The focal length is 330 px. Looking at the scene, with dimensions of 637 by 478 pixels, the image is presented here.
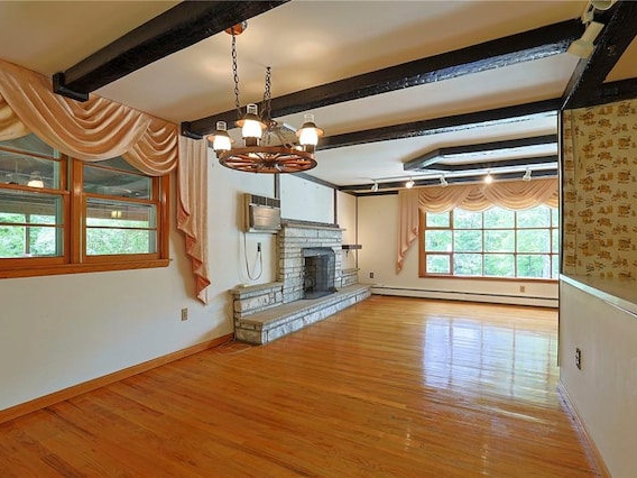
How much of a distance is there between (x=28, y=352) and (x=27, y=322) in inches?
9.0

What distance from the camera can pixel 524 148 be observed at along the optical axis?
4.44 meters

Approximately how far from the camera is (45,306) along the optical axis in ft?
8.31

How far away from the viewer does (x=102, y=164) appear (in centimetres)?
303

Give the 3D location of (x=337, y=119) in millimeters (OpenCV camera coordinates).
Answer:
(187, -1238, 3463)

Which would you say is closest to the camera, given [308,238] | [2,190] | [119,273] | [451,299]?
[2,190]

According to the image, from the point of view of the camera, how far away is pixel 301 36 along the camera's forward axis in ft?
6.70

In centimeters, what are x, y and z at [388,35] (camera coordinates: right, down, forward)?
(42, -124, 205)

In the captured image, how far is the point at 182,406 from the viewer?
8.29 ft

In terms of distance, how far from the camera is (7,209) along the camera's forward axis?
7.88ft

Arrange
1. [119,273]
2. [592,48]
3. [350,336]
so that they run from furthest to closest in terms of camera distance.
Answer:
[350,336]
[119,273]
[592,48]

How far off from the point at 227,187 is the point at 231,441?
2.95 metres

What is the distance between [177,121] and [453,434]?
12.1 ft

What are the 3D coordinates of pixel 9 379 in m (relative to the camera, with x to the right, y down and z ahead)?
(-2.24, 1.02, 2.34)

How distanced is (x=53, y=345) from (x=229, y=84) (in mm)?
2499

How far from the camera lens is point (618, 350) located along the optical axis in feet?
5.49

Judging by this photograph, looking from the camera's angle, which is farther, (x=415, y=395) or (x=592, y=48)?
(x=415, y=395)

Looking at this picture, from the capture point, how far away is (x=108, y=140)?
284 cm

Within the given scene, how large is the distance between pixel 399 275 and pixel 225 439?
595cm

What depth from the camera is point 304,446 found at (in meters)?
2.07

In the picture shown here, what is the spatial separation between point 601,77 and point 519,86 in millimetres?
580

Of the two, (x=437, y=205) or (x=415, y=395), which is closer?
(x=415, y=395)

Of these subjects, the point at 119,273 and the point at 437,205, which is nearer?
the point at 119,273
